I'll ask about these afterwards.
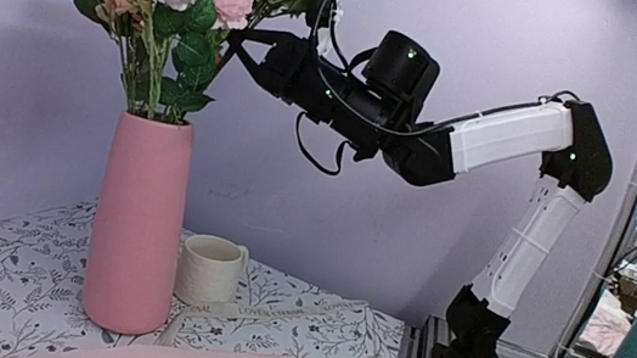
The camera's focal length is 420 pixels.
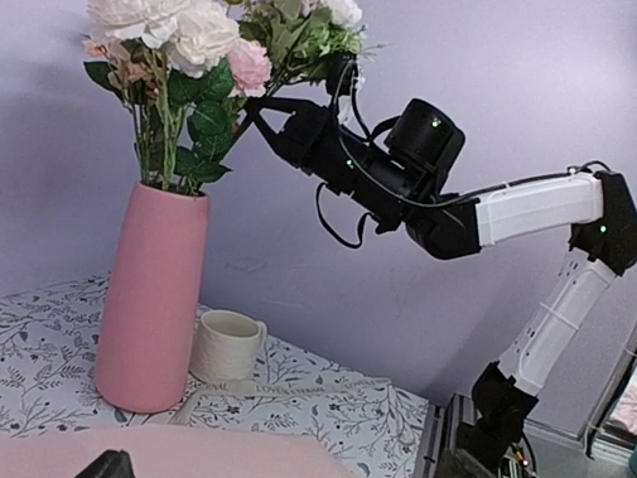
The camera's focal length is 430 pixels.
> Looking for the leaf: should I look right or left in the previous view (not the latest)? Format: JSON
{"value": "left"}
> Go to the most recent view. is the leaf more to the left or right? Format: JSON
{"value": "left"}
